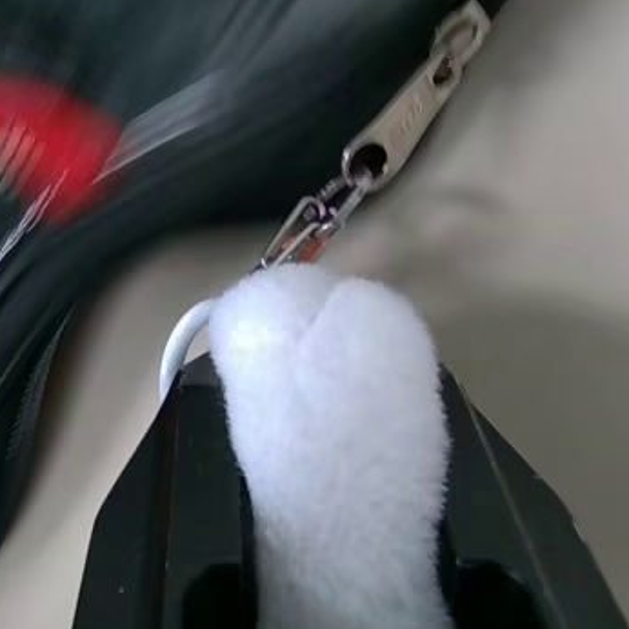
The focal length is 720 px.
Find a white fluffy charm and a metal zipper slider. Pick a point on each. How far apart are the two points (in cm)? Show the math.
White fluffy charm: at (324, 357), depth: about 6.7 cm
Metal zipper slider: at (386, 160), depth: about 11.2 cm
Offset in the image plane: about 3.1 cm
Depth offset = 11.2 - 6.7 = 4.5 cm
Total distance = sqrt(offset in the image plane^2 + depth offset^2) = sqrt(3.1^2 + 4.5^2) = 5.5 cm
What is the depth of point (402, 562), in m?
0.06
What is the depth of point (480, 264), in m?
0.11
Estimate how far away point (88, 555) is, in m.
0.06
